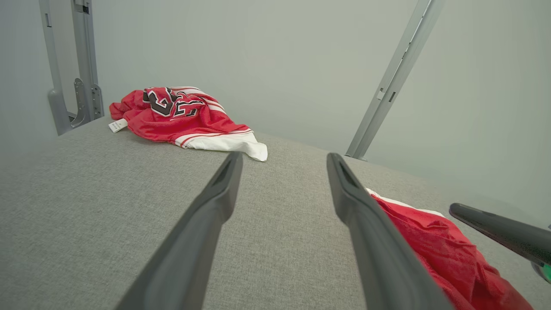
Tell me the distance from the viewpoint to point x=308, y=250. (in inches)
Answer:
Roughly 9.2 inches
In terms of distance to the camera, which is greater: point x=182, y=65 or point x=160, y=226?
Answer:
Point x=182, y=65
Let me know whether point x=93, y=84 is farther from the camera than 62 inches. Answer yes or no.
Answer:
No
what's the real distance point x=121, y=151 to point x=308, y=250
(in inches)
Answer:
Roughly 11.4 inches
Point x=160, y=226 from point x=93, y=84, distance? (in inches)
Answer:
Roughly 32.2 inches
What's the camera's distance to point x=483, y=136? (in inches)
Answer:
Roughly 28.3 inches
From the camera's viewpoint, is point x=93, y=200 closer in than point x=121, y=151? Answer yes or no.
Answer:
Yes
